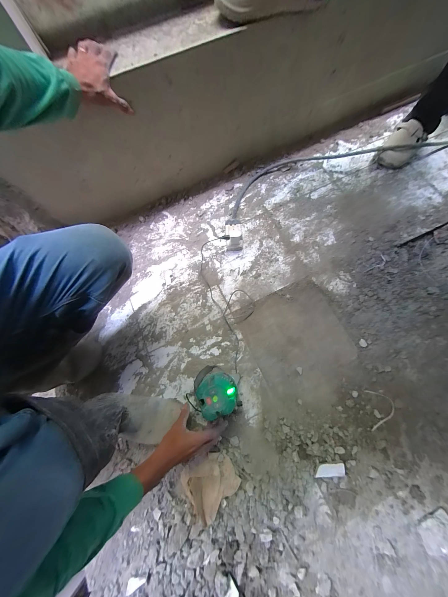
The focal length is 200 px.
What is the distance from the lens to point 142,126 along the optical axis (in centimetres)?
59.4

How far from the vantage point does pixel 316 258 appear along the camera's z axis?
709 mm

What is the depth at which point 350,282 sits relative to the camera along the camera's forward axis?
0.679m

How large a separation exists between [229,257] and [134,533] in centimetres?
82.9

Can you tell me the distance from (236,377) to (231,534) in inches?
14.15

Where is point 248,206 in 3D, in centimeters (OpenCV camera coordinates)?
(9.8, -36.7, 78.7)

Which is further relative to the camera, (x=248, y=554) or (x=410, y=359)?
(x=410, y=359)

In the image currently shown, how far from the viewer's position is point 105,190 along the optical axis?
0.729 m

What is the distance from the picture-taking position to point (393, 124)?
3.120ft

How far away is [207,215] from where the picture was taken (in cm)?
78.5

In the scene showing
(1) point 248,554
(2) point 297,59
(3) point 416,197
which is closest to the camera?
(1) point 248,554

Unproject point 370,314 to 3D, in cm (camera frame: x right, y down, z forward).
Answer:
(47.8, 5.3, 64.5)

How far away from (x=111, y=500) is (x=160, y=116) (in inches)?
36.70

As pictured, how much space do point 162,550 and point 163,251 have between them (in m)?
0.844

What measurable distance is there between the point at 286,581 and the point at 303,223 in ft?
3.337

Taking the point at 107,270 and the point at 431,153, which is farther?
the point at 431,153

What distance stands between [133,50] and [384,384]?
115.6 cm

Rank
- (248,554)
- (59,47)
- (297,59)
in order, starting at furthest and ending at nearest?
1. (297,59)
2. (59,47)
3. (248,554)

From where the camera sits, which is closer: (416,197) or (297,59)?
(297,59)

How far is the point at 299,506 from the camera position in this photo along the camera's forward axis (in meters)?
0.505

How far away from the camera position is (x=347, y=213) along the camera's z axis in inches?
30.18

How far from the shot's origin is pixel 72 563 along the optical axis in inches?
11.51

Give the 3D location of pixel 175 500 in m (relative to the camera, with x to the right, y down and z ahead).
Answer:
(-0.125, 0.526, 0.515)
